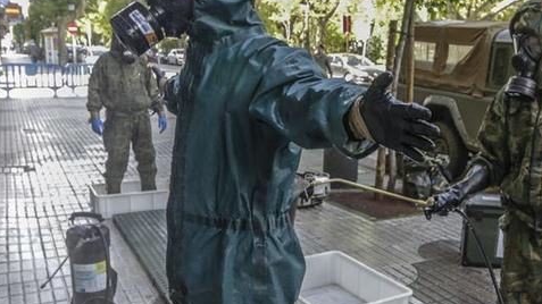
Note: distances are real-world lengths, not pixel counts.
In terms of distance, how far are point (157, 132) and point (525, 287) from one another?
11.9 m

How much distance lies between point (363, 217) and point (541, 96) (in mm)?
4452

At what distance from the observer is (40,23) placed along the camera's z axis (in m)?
54.5

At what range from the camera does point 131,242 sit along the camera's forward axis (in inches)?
234

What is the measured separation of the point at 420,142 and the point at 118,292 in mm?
4089

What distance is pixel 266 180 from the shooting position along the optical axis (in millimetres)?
1978

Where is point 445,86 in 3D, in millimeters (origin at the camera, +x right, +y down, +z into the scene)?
(2569, -964, 9066)

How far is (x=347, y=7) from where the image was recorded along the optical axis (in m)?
28.6

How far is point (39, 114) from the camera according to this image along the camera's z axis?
16734 mm

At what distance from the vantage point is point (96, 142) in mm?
12093

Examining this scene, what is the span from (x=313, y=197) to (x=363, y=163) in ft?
12.2

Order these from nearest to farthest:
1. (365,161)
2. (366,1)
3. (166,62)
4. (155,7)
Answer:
(155,7) < (365,161) < (366,1) < (166,62)

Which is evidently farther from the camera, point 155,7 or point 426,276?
point 426,276

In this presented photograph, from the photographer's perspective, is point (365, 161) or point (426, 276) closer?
point (426, 276)

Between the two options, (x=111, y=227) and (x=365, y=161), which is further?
(x=365, y=161)

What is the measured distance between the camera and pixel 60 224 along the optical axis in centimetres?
675

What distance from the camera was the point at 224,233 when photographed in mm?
2005

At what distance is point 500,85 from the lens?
804 cm

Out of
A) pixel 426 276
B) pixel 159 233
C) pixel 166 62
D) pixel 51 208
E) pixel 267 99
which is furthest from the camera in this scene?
pixel 166 62

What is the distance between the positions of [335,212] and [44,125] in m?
9.16

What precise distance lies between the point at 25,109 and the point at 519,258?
55.3 ft

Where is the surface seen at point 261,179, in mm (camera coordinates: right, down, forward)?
(-26, 88, 1974)

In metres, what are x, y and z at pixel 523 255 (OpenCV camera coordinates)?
(1.22, 0.50, 2.91)
